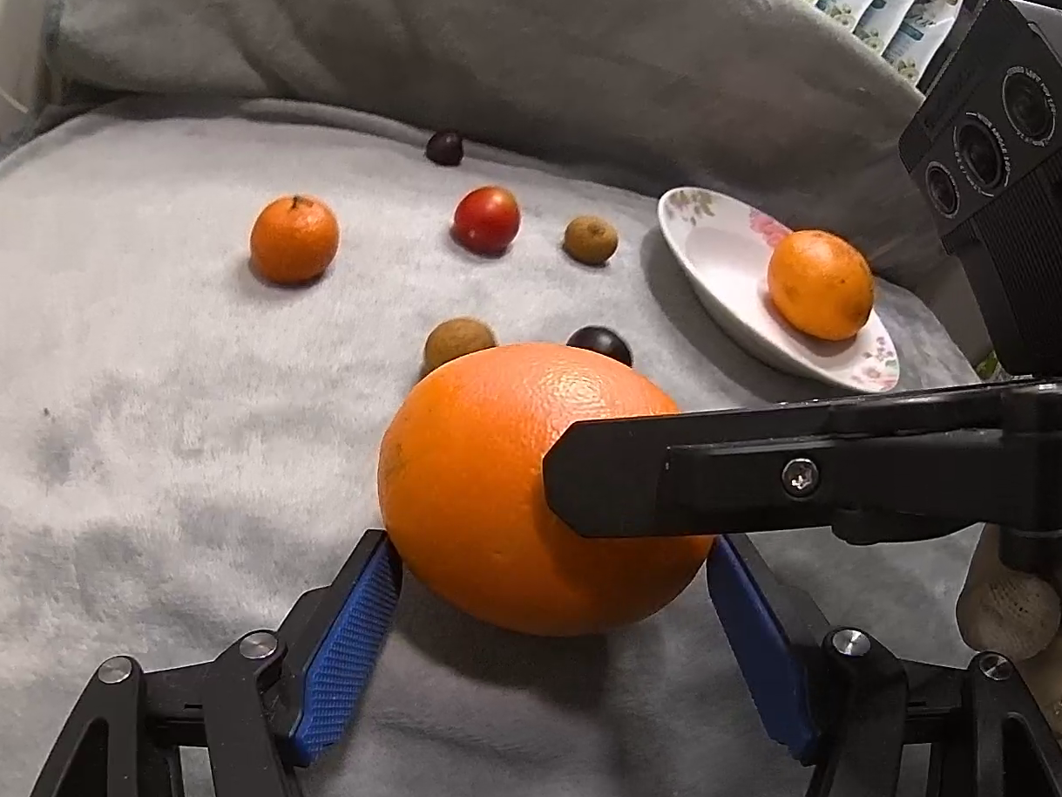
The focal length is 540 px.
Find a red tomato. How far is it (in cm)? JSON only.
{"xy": [485, 220], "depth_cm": 23.9}
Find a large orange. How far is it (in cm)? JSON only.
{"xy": [514, 488], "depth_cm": 9.3}
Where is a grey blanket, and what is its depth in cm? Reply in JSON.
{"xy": [131, 445], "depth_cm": 12.4}
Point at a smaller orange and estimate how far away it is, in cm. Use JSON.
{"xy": [821, 283], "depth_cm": 28.1}
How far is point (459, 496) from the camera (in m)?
0.095
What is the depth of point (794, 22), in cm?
27.9
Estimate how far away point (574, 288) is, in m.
0.257
